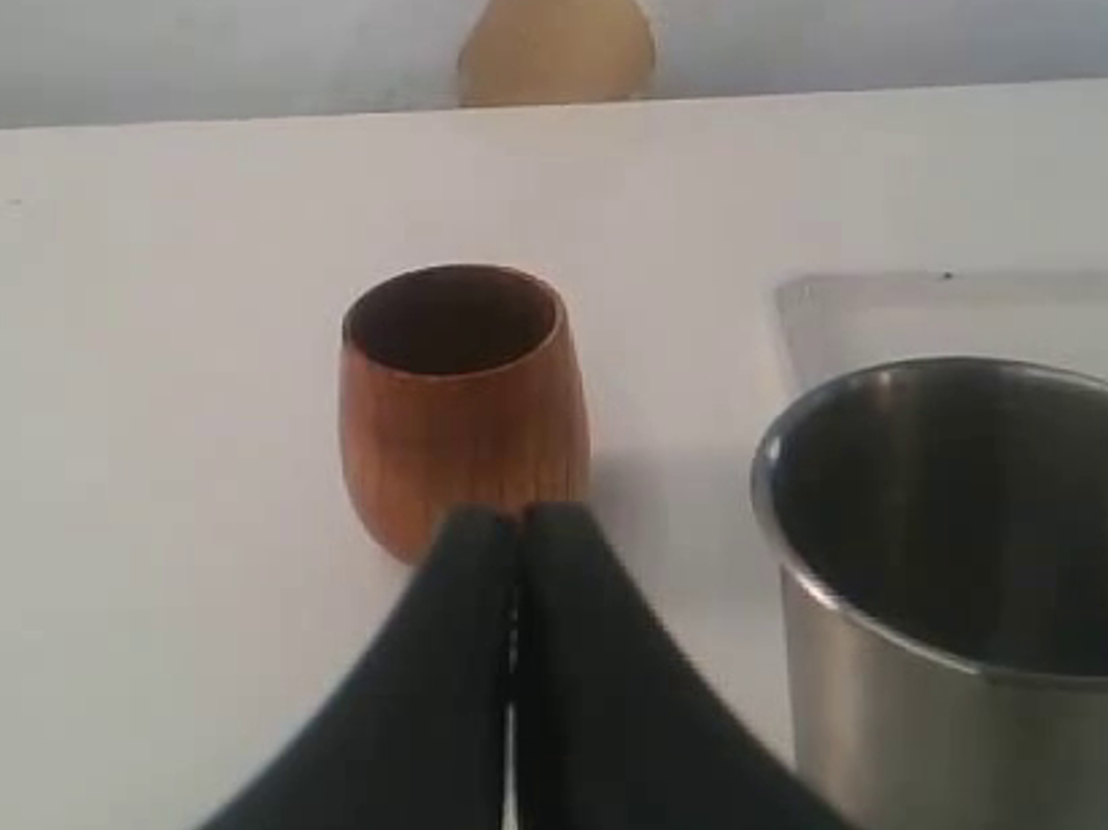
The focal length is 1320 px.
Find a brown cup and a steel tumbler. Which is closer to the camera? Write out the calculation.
Brown cup: pixel (462, 402), depth ≈ 35.3 cm
Steel tumbler: pixel (1023, 626), depth ≈ 32.0 cm
Comparison: 32.0 < 35.3
Closer: steel tumbler
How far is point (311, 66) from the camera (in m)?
0.730
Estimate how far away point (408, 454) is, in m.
0.366
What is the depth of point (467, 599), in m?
0.095
